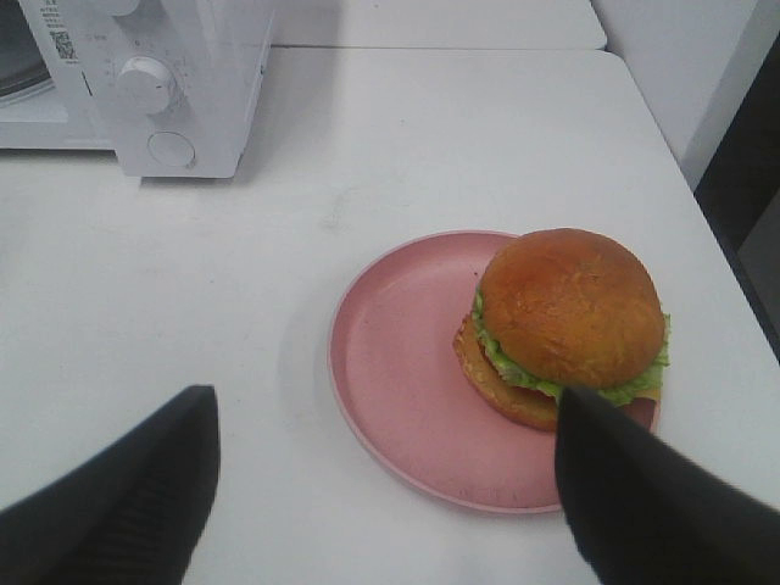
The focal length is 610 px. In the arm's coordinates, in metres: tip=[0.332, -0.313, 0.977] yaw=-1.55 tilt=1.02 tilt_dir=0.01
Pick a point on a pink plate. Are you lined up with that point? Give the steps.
Pink plate: at (402, 390)
Where the gripper would land if lowered straight down: below the image
Offset right in the image: about 0.017 m
Offset up in the image: about 0.127 m
Image right, in the arm's axes = (cos(yaw), sin(yaw)) = (cos(-1.55), sin(-1.55)) = (0.021, -1.000)
Image up, in the arm's axes = (-sin(yaw), cos(yaw)) = (1.000, 0.021)
Move = offset right * image right + offset up * image up = 0.017 * (0.021, -1.000) + 0.127 * (1.000, 0.021) = (0.127, -0.014) m
Goal = tip + move = (0.332, -0.313) + (0.127, -0.014) = (0.459, -0.327) m
Distance to move = sqrt(0.127^2 + (-0.014)^2) = 0.128 m
Lined up (within 0.02 m)? 0.128 >= 0.02, so no
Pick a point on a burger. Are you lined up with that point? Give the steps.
Burger: at (567, 322)
Where the gripper would land if lowered straight down: below the image
Offset right in the image: about 0.097 m
Offset up in the image: about 0.119 m
Image right, in the arm's axes = (cos(yaw), sin(yaw)) = (cos(-1.55), sin(-1.55)) = (0.021, -1.000)
Image up, in the arm's axes = (-sin(yaw), cos(yaw)) = (1.000, 0.021)
Move = offset right * image right + offset up * image up = 0.097 * (0.021, -1.000) + 0.119 * (1.000, 0.021) = (0.121, -0.095) m
Goal = tip + move = (0.332, -0.313) + (0.121, -0.095) = (0.453, -0.408) m
Distance to move = sqrt(0.121^2 + (-0.095)^2) = 0.154 m
Lined up (within 0.02 m)? 0.154 >= 0.02, so no
